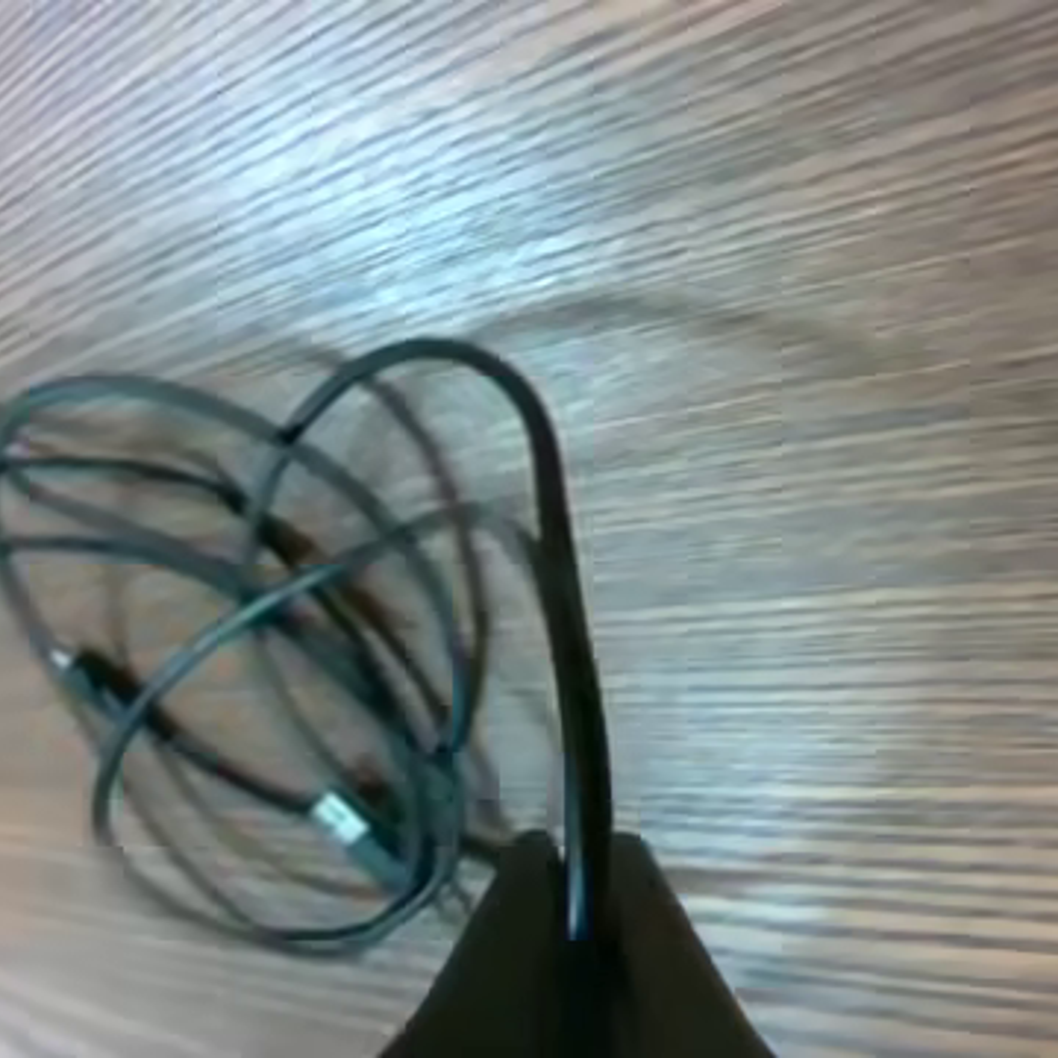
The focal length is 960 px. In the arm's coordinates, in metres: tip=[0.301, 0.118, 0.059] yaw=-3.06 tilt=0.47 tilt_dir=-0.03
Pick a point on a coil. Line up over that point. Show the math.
Coil: pixel (239, 648)
Going straight down, the gripper lands at: (788, 597)
Offset right in the picture ≈ -0.131 m
Offset up in the picture ≈ -0.043 m
Picture right, in the arm's axes = (cos(yaw), sin(yaw)) = (cos(-3.06), sin(-3.06)) = (-0.997, -0.082)
Picture up, in the arm's axes = (-sin(yaw), cos(yaw)) = (0.082, -0.997)
Move = offset right × picture right + offset up × picture up = -0.131 × (-0.997, -0.082) + (-0.043) × (0.082, -0.997) = (0.127, 0.054) m
Target = tip + move = (0.301, 0.118) + (0.127, 0.054) = (0.428, 0.172) m
Length of the move = √(0.127² + 0.054²) = 0.138 m
Lined up before the move (within 0.02 m)? 0.138 ≥ 0.02, so no
